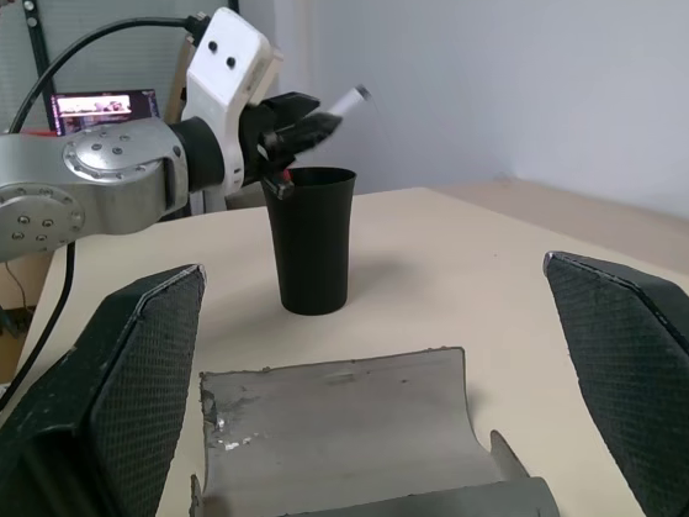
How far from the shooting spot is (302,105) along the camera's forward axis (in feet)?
1.121

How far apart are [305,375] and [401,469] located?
0.068 m

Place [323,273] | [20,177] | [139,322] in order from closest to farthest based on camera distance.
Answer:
[139,322] < [20,177] < [323,273]

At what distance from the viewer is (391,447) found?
26.3 centimetres

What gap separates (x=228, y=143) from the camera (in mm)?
300

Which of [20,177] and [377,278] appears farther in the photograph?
[377,278]

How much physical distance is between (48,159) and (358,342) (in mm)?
239

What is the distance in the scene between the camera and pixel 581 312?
3.49 inches

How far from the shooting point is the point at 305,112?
13.55 inches

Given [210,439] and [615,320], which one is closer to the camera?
[615,320]

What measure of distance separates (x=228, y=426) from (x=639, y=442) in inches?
8.69

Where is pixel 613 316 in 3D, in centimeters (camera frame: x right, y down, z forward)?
(4.3, 0.9, 7.9)

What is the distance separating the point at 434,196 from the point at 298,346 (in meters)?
0.497

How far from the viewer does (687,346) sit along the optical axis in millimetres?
65

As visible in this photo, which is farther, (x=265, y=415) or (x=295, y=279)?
(x=295, y=279)

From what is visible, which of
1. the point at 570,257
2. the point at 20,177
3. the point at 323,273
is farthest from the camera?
the point at 323,273

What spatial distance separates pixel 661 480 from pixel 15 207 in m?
0.282

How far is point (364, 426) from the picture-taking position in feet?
0.881

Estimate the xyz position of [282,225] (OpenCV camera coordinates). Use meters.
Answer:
(-0.049, -0.027, 0.385)

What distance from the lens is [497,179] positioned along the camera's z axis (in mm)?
916

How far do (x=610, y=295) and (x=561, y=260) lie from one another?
0.047 feet

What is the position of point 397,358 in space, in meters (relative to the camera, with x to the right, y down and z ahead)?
(0.029, 0.054, 0.270)

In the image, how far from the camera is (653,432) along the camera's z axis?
0.232 feet
